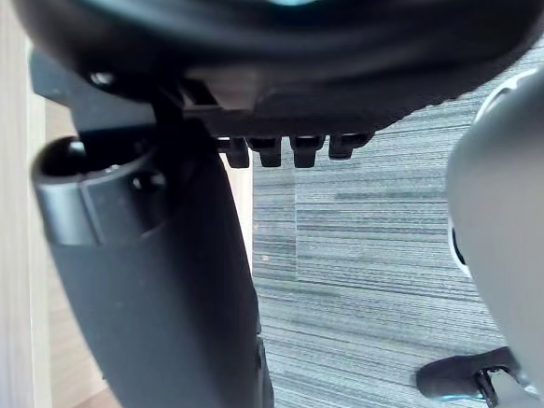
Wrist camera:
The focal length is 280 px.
Out of the spot at pixel (405, 315) and the spot at pixel (528, 223), closest to the camera is the spot at pixel (528, 223).
The spot at pixel (484, 342) sits 48.7 cm from the camera.
From where the picture was taken, the spot at pixel (236, 270) is about 6.7 cm away.
The spot at pixel (234, 233) sits 6.8 cm from the camera.
Between the spot at pixel (373, 130) and the spot at pixel (482, 196), the lens is nearest to the spot at pixel (373, 130).
Measured in 3D, the distance from the spot at pixel (236, 270) to the spot at pixel (234, 233) is 0.9 cm.
